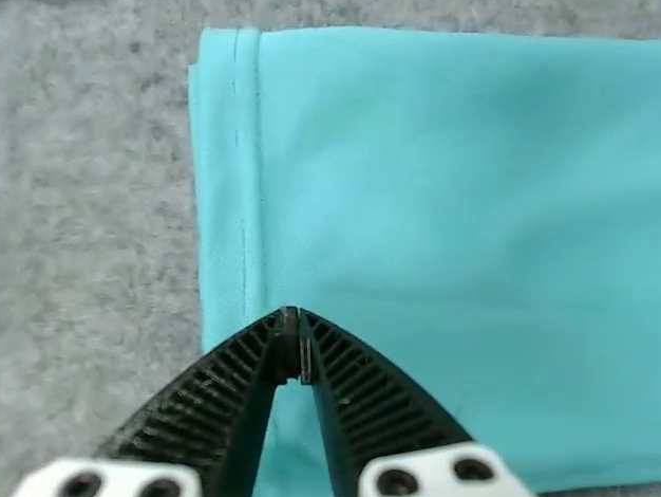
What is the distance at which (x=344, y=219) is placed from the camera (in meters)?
0.149

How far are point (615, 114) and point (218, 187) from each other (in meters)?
0.128

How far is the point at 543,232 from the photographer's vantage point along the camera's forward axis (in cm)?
15.2

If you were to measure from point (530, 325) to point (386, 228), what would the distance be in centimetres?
5.3

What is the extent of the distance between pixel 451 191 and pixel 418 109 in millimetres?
28

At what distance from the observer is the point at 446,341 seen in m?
0.148

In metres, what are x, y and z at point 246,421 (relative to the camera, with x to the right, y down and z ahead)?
(-0.016, 0.033, 0.092)

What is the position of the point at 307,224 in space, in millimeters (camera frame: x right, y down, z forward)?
(-7, -7, 148)

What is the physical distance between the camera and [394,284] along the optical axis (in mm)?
148

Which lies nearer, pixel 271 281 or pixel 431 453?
pixel 431 453

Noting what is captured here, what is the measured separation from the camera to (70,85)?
16.2 centimetres

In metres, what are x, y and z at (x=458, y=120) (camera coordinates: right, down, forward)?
(0.041, -0.041, 0.153)

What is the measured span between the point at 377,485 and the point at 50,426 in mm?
123

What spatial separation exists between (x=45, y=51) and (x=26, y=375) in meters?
0.110

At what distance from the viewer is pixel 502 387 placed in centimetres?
14.7

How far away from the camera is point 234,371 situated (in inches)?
4.00

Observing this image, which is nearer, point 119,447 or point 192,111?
point 119,447

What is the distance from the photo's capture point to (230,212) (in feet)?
0.481

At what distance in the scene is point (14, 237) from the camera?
15.4 cm

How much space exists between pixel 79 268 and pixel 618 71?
18.4 centimetres
